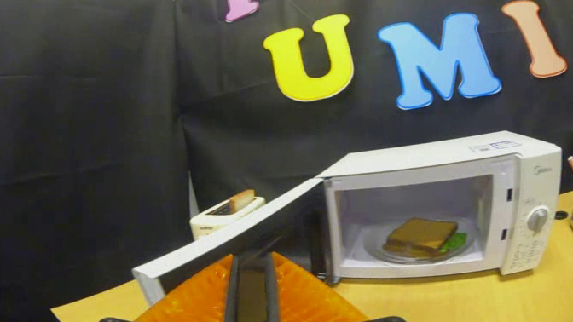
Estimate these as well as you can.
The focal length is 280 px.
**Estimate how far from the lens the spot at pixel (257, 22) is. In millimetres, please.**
919

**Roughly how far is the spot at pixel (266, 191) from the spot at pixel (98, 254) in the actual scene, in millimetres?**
651

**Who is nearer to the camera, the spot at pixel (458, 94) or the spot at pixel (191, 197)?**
spot at pixel (458, 94)

